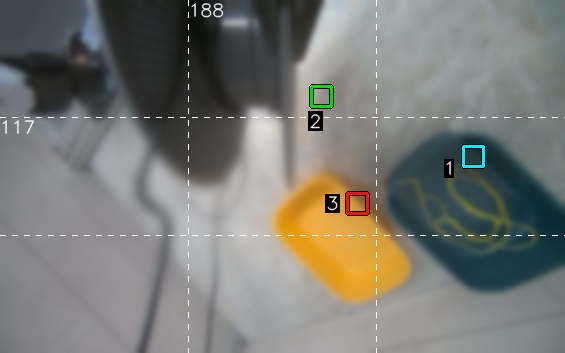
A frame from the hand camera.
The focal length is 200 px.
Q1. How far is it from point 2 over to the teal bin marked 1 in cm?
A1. 26.1

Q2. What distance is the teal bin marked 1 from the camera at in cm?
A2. 31.5

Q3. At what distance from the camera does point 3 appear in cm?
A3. 33.3

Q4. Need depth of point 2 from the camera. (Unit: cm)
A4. 35.0

